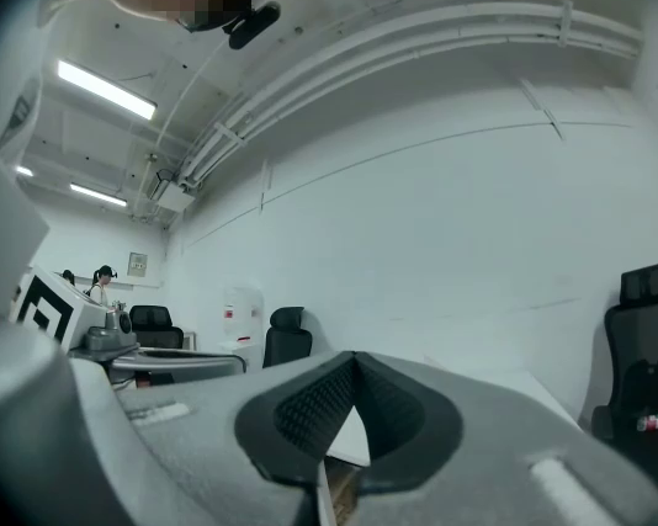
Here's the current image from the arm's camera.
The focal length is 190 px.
Q: How far is the spot at pixel x=357, y=113 from me, looking through this camera? No need to be exact.
A: Maybe 140 cm.
Q: Along the viewing direction, how far away is the spot at pixel x=479, y=270? No need to be exact.
A: Its depth is about 74 cm.
Q: The spot at pixel x=286, y=279 from the spot at pixel x=261, y=154, distance? No need to be exact.
A: Straight line: 176 cm.
